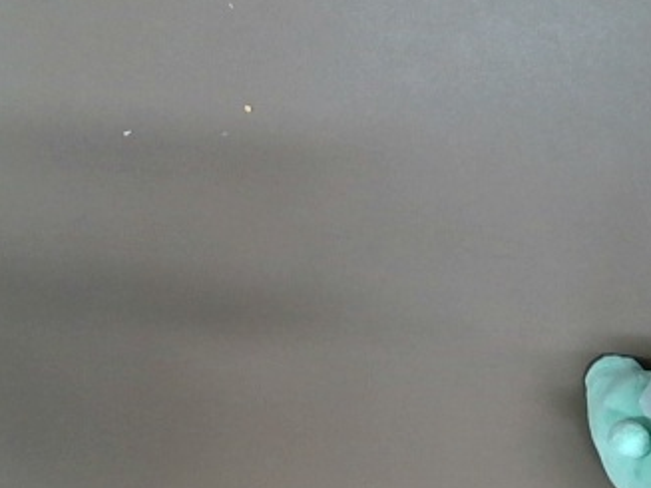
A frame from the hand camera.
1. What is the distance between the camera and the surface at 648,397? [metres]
~0.463 metres
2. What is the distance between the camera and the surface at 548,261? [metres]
~0.516 metres
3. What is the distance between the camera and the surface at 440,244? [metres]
~0.518 metres
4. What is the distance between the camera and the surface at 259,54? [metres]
~0.499 metres
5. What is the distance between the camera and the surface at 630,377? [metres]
~0.490 metres
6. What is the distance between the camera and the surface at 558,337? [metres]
~0.526 metres
